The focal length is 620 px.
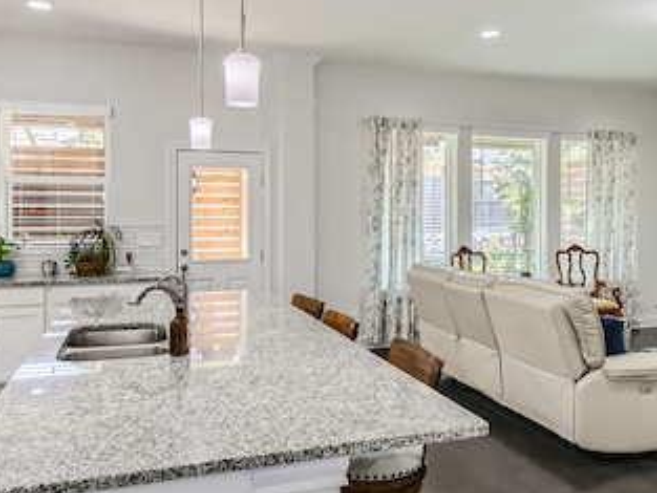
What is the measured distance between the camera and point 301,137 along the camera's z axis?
19.5 ft

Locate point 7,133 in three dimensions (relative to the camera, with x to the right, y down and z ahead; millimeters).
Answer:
(-2716, -977, 5320)

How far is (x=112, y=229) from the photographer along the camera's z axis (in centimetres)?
555

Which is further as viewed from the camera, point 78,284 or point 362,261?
point 362,261

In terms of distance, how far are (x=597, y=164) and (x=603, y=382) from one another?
4.38m

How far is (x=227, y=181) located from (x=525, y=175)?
3.51 metres

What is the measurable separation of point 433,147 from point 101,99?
343 centimetres

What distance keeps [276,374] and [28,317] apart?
11.6 feet

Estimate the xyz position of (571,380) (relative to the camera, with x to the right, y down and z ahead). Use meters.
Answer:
(1.44, 0.78, 3.62)

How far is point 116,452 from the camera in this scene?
148 centimetres

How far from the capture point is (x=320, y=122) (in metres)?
6.24

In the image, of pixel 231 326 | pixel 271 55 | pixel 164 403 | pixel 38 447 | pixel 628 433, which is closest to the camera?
pixel 38 447

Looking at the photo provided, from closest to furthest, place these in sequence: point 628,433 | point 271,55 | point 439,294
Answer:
point 628,433
point 439,294
point 271,55

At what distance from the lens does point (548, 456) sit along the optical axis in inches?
147

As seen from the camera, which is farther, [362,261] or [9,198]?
[362,261]

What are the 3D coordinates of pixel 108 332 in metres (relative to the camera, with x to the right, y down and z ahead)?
(-1.01, 0.39, 2.94)

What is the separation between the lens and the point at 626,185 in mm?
7289

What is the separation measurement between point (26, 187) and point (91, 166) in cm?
55

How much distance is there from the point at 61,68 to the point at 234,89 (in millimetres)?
3625

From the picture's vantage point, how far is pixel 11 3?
4.44 metres

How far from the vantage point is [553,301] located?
140 inches

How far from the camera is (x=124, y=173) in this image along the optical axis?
5586 millimetres

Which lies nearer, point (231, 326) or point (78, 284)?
point (231, 326)
